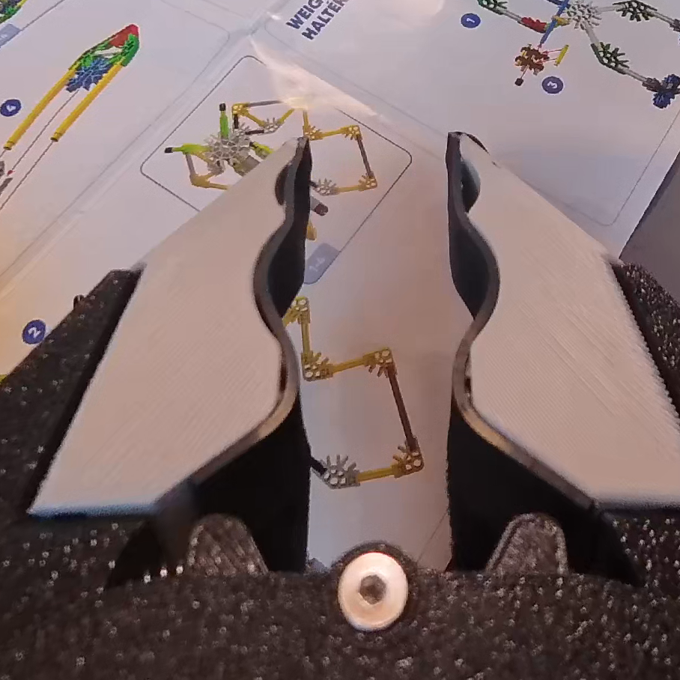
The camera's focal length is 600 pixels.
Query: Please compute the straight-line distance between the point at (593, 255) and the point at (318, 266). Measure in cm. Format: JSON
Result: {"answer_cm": 9.7}
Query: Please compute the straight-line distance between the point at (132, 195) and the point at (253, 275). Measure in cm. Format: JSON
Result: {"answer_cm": 11.4}
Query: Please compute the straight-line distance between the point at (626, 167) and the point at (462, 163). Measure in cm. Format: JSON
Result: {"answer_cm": 8.5}
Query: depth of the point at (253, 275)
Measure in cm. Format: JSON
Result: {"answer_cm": 9.5}
